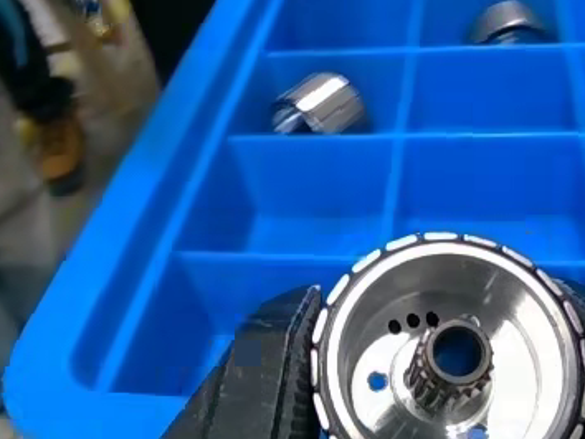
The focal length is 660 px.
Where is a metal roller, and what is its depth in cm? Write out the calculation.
Location: (450, 362)
Endpoints: (315, 389), (584, 358)
Span in the image = √((584 - 315)² + (389 - 358)²) = 271 px
Physical span ≈ 3.4 cm
Distance = focal length × physical span / span in the image = 660 × 3.4 / 271 = 8.3 cm
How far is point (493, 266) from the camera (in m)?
0.087
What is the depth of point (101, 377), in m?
0.139
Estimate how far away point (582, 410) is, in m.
0.079
